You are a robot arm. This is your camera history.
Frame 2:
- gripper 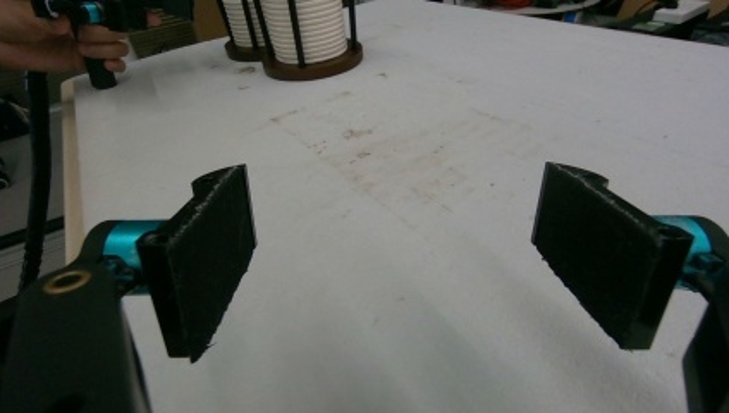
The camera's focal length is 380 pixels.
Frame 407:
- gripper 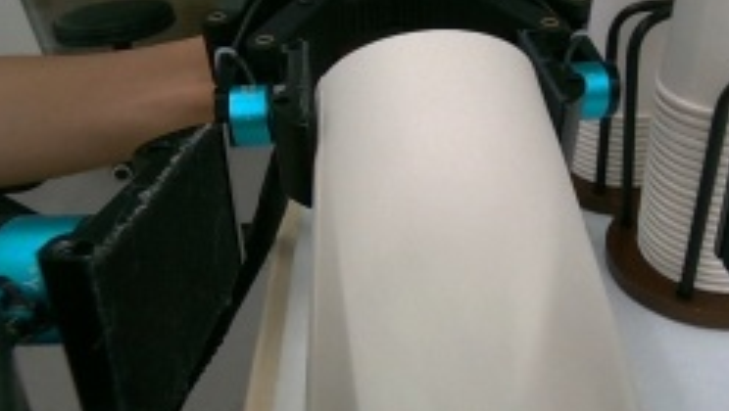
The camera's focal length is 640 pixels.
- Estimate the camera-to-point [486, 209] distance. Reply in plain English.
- That's 11.9 cm.
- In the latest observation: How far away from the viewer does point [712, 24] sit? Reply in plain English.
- Depth: 24.2 cm.
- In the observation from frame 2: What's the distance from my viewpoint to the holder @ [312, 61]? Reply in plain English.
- The depth is 36.2 cm.
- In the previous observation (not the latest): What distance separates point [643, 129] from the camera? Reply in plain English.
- 22.9 cm or so.
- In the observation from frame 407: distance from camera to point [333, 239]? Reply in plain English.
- 12.6 cm, roughly.
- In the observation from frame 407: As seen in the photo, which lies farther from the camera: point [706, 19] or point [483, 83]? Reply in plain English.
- Point [706, 19], I'd say.
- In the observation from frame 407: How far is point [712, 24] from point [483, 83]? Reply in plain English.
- roughly 16.7 cm
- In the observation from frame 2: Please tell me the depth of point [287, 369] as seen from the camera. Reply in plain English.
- 13.2 cm.
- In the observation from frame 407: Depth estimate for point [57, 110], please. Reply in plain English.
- It's roughly 35.2 cm from the lens.
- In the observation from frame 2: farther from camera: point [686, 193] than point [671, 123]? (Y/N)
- N
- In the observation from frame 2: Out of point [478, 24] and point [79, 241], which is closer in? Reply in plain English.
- Point [79, 241].
